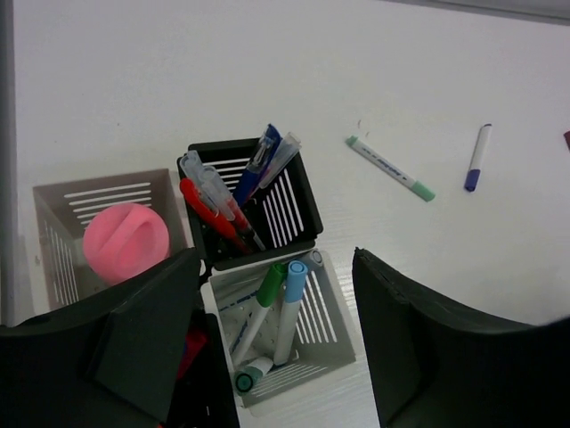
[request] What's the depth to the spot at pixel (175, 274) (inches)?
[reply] 4.8
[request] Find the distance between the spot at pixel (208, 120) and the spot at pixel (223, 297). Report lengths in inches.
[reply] 7.3
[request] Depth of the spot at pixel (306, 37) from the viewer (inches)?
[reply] 17.6
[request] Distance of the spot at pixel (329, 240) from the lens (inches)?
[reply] 14.1
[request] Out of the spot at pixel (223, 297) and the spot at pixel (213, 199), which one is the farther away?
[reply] spot at pixel (223, 297)
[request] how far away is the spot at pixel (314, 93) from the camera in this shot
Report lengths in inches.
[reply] 16.5
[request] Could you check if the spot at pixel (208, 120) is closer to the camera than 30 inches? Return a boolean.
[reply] true
